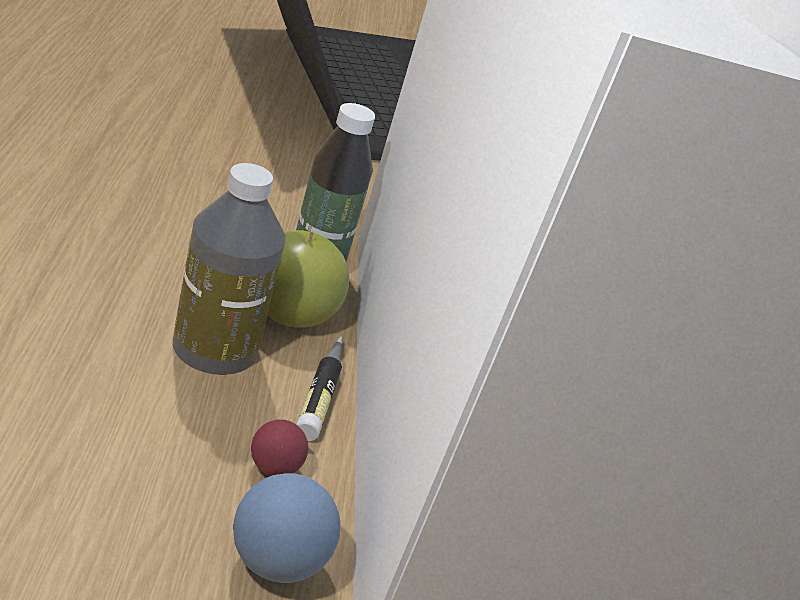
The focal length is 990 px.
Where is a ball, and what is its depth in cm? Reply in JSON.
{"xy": [286, 528], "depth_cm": 58.7}
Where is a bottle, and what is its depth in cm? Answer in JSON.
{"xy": [229, 276], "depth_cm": 70.9}
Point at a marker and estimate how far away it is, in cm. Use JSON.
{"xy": [321, 393], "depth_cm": 75.1}
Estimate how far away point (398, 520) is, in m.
0.550
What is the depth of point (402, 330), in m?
0.651
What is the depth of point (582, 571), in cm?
53.1
